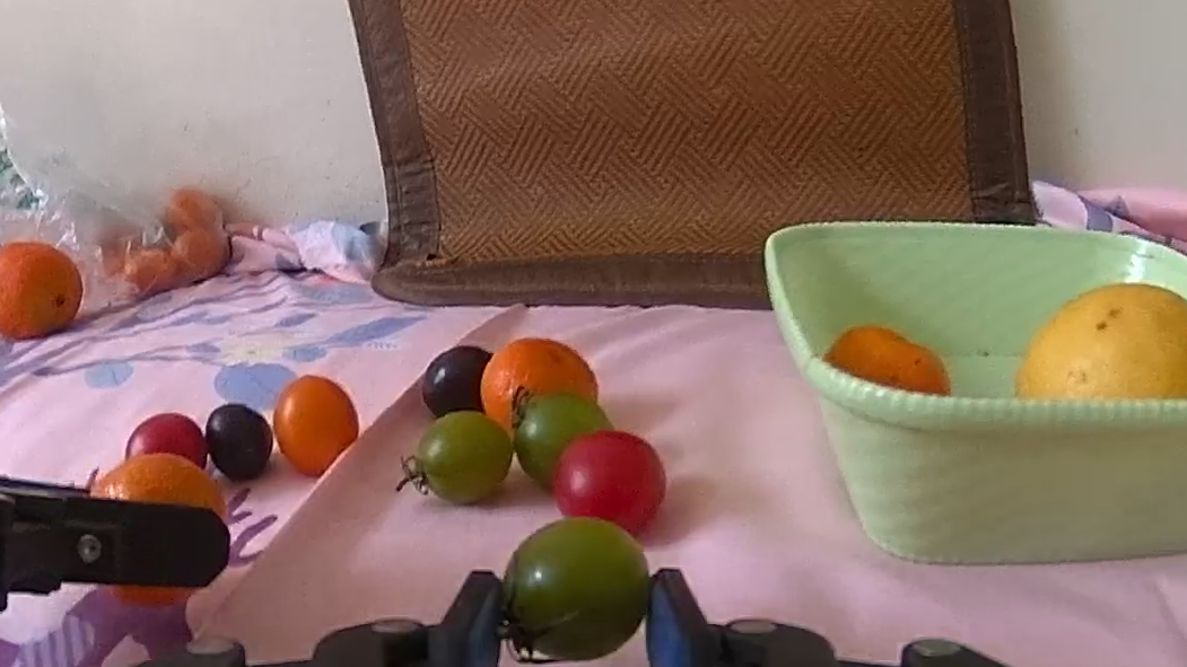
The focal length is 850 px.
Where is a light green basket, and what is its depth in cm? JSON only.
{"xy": [1076, 475], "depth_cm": 17.1}
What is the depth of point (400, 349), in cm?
37.5
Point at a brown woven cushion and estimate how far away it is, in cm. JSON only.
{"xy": [681, 18], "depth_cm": 43.4}
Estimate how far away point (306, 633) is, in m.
0.195
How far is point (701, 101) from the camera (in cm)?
44.9
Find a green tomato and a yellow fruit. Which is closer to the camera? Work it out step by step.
Green tomato: at (576, 588), depth ≈ 13.7 cm
Yellow fruit: at (1124, 345), depth ≈ 17.8 cm
Comparison: 13.7 < 17.8
Closer to the camera: green tomato
